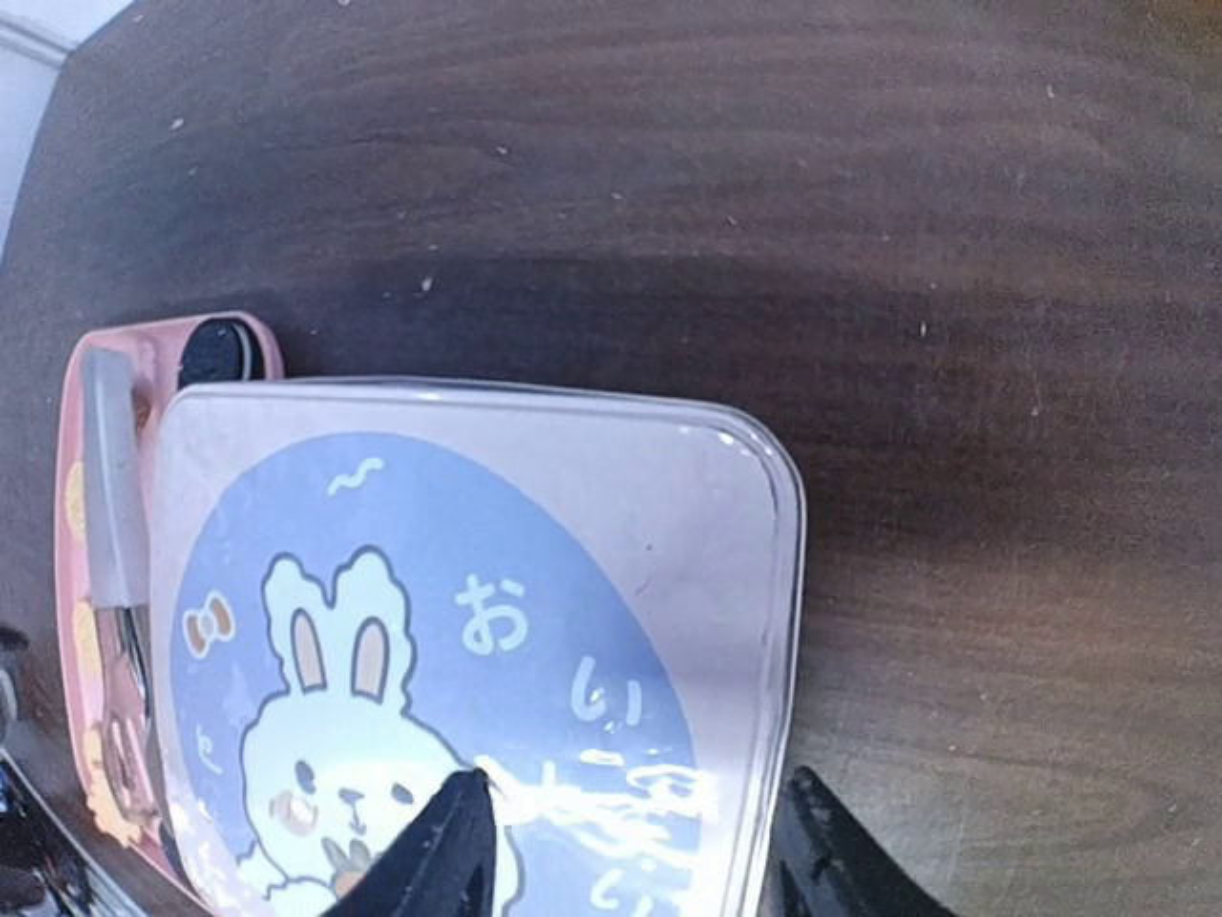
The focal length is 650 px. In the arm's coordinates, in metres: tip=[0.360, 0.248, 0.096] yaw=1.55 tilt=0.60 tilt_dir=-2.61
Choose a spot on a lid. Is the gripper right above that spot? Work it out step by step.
Lid: at (422, 581)
Going straight down, the gripper lands at: (676, 748)
Gap right in the image ≈ -0.054 m
Gap up in the image ≈ 0.031 m
Image right, in the arm's axes = (cos(yaw), sin(yaw)) = (cos(1.55), sin(1.55)) = (0.021, 1.000)
Image up, in the arm's axes = (-sin(yaw), cos(yaw)) = (-1.000, 0.021)
Move = gap right · image right + gap up · image up = -0.054 · (0.021, 1.000) + 0.031 · (-1.000, 0.021) = (-0.032, -0.053) m
New position = tip + move = (0.360, 0.248) + (-0.032, -0.053) = (0.328, 0.195) m
Length of the move = √((-0.032)² + (-0.053)²) = 0.062 m
Lined up (within 0.02 m)? 0.062 ≥ 0.02, so no
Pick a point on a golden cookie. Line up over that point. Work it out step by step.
Golden cookie: at (73, 488)
Going straight down, the gripper lands at: (676, 748)
Gap right in the image ≈ -0.364 m
Gap up in the image ≈ 0.057 m
Image right, in the arm's axes = (cos(yaw), sin(yaw)) = (cos(1.55), sin(1.55)) = (0.021, 1.000)
Image up, in the arm's axes = (-sin(yaw), cos(yaw)) = (-1.000, 0.021)
Move = gap right · image right + gap up · image up = -0.364 · (0.021, 1.000) + 0.057 · (-1.000, 0.021) = (-0.065, -0.363) m
New position = tip + move = (0.360, 0.248) + (-0.065, -0.363) = (0.295, -0.115) m
Length of the move = √((-0.065)² + (-0.363)²) = 0.369 m
Lined up already (within 0.02 m)? 0.369 ≥ 0.02, so no
